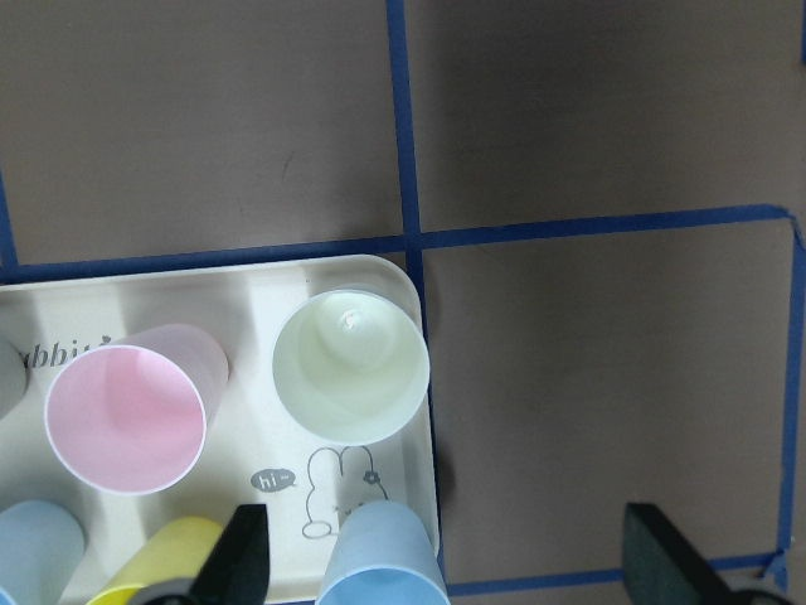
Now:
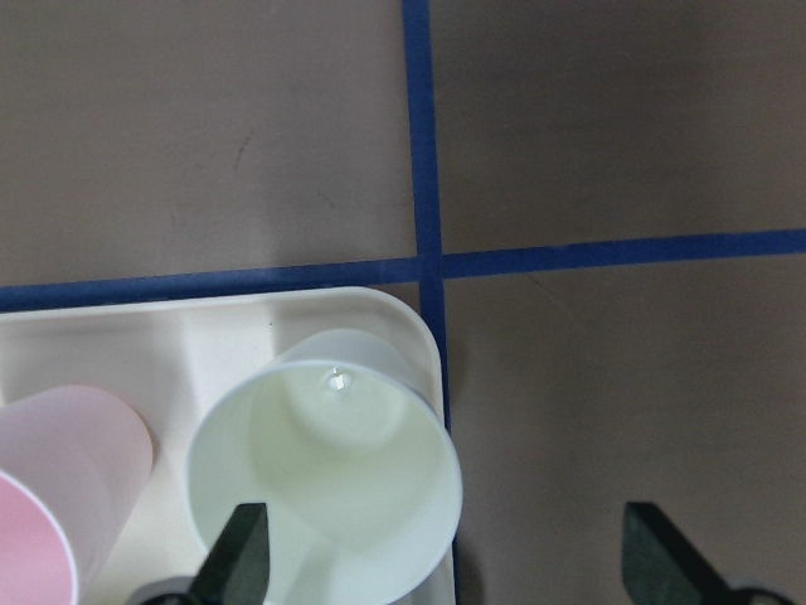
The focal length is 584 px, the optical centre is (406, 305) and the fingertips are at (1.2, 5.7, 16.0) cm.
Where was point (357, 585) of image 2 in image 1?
[370, 434]
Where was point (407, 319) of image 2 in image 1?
[397, 275]
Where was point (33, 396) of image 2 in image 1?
[150, 329]
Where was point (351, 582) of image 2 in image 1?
[366, 433]
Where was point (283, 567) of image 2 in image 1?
[325, 426]
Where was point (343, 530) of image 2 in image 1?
[360, 408]
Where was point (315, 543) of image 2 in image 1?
[344, 415]
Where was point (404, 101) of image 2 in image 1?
[393, 131]
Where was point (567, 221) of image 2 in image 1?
[503, 210]
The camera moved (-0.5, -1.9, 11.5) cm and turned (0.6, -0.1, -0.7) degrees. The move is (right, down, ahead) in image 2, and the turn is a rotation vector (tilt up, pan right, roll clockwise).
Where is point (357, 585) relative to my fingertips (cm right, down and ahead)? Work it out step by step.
Same point in image 1: (370, 434)
Lens distortion: small
With the camera's turn undone = (370, 434) rotated by (-0.6, 0.1, 0.7) degrees = (369, 440)
Shift in y = 440 - 585 = -145 px
Pixels from centre = 440 - 305 = 135 px
Depth = (focal length * move down - pixels from centre * move ahead) / shift = (584 * (-1.9) - 135 * 11.5) / (-145) = (-1109.6 - 1552.5) / (-145) = -2662.1 / (-145) = 18.4 cm
Right of the camera = (x - centre x) * depth / focal length = (357 - 406) * 18.4 / 584 = -1.5 cm
Down from the camera = (y - centre y) * depth / focal length = (585 - 305) * 18.4 / 584 = 8.8 cm
From the fingertips = (right, down, depth) - fingertips = (-1.5, 8.8, 18.4) - (1.2, 5.7, 16.0) = (-2.7, 3.1, 2.4) cm
Between the fingers? no
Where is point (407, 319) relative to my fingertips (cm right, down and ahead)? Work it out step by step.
Same point in image 1: (397, 275)
Lens distortion: small
With the camera's turn undone = (397, 275) rotated by (-0.6, 0.1, 0.7) degrees = (398, 281)
Shift in y = 281 - 319 = -38 px
Pixels from centre = 281 - 305 = -24 px
Depth = (focal length * move down - pixels from centre * move ahead) / shift = (584 * (-1.9) - (-24) * 11.5) / (-38) = (-1109.6 - (-276)) / (-38) = -833.6 / (-38) = 21.9 cm
Right of the camera = (x - centre x) * depth / focal length = (407 - 406) * 21.9 / 584 = 0.0 cm
Down from the camera = (y - centre y) * depth / focal length = (319 - 305) * 21.9 / 584 = 0.5 cm
From the fingertips = (right, down, depth) - fingertips = (0.0, 0.5, 21.9) - (1.2, 5.7, 16.0) = (-1.2, -5.2, 5.9) cm
Between the fingers? no
